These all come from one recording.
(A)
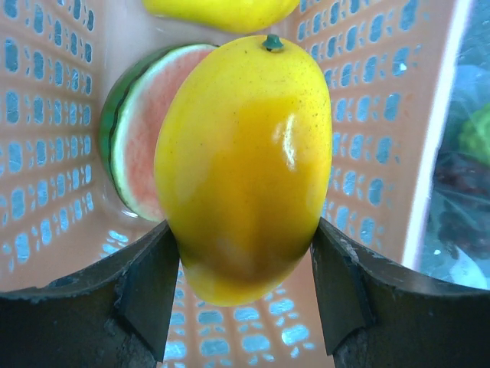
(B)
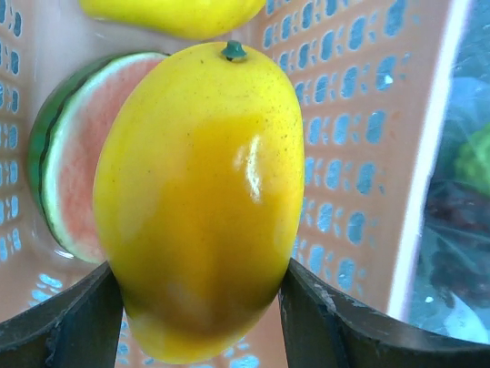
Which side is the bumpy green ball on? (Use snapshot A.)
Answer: Right.
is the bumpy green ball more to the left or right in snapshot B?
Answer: Right.
